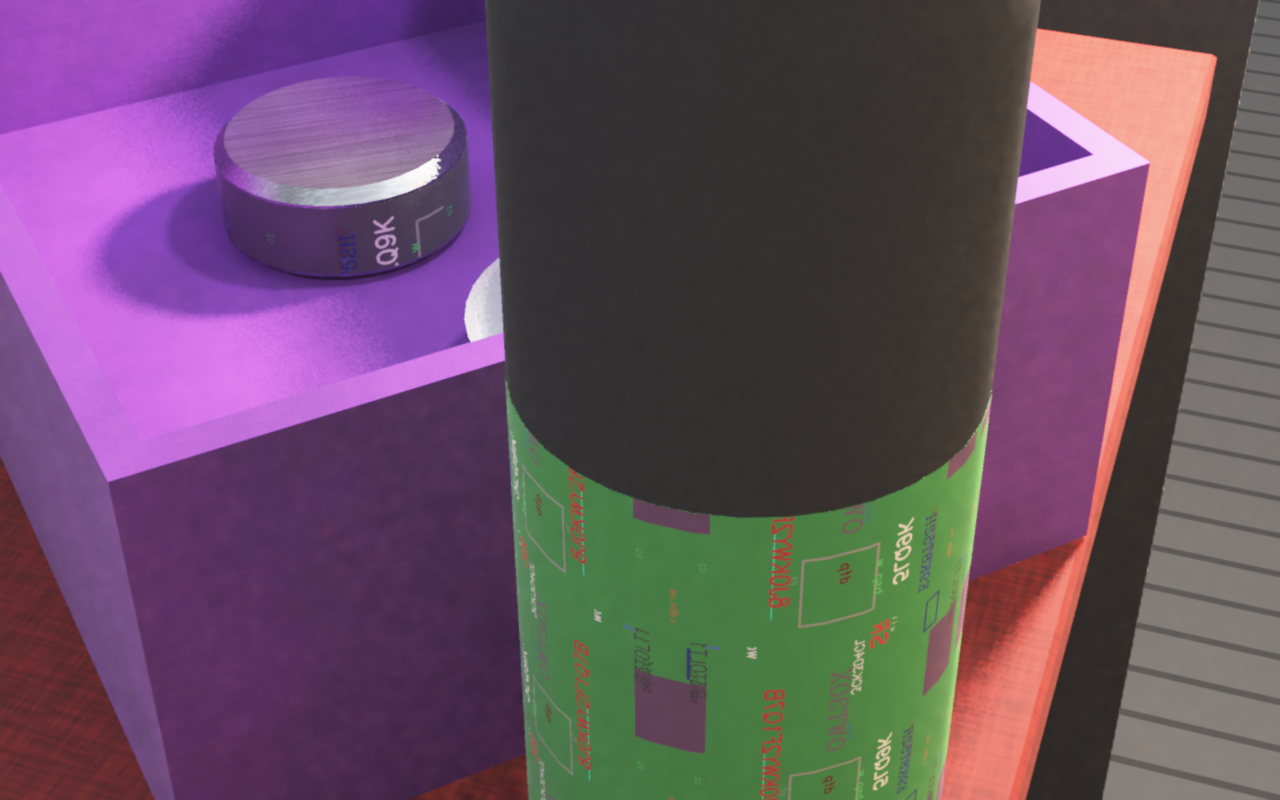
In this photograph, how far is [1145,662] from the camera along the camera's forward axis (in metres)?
1.686

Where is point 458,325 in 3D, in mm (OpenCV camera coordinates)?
(-58, -24, 641)

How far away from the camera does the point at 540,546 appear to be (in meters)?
0.360

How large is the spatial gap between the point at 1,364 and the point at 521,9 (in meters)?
0.263

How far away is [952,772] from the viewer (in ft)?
1.609

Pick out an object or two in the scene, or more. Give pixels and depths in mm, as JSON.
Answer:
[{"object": "can", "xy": [343, 177], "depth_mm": 647}]

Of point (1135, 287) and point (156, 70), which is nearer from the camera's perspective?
point (1135, 287)

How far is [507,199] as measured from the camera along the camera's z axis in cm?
32.5

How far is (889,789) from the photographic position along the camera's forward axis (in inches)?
15.02

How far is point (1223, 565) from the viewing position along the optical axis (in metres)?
1.784

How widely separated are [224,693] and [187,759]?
0.74 inches

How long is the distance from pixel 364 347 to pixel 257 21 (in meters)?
0.197

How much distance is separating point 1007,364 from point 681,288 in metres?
0.219

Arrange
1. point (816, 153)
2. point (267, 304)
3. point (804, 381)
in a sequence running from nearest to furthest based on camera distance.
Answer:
1. point (816, 153)
2. point (804, 381)
3. point (267, 304)

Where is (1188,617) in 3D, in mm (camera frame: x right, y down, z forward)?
(475, 188, 1731)

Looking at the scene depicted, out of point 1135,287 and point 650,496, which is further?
point 1135,287

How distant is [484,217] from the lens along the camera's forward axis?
693 mm

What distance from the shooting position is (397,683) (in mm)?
461
